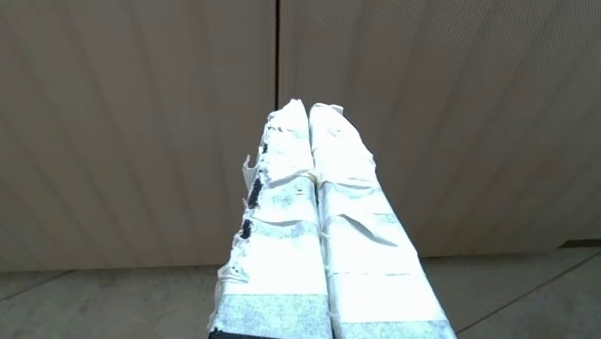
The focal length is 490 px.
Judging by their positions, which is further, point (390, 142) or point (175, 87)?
point (390, 142)

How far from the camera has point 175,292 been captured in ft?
2.468

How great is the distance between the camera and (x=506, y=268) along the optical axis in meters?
0.808

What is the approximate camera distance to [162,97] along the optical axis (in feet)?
1.296

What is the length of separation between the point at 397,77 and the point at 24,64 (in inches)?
11.39

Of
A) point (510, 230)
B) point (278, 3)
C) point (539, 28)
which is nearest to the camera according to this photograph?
point (278, 3)

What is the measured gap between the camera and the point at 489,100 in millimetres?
438

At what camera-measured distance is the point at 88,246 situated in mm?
639

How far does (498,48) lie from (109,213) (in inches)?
17.32

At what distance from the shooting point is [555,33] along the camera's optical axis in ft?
1.227

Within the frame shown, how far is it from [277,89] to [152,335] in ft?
1.582

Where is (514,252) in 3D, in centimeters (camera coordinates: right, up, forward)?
(32.1, -12.4, 76.7)

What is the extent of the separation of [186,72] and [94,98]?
0.276 ft

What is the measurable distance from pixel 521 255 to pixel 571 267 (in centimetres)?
7.7

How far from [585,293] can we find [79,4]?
2.670ft

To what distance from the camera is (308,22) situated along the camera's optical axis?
13.44 inches

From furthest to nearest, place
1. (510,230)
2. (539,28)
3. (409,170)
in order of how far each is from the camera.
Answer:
(510,230)
(409,170)
(539,28)

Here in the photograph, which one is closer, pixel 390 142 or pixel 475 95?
pixel 475 95

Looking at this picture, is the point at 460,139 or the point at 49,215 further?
the point at 49,215

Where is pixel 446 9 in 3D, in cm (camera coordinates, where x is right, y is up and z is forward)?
(10.1, 11.1, 34.4)

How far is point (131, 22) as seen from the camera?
1.072ft

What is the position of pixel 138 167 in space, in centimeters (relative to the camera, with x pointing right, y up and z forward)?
(-16.3, 0.1, 48.4)

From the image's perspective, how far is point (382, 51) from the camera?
0.373 meters
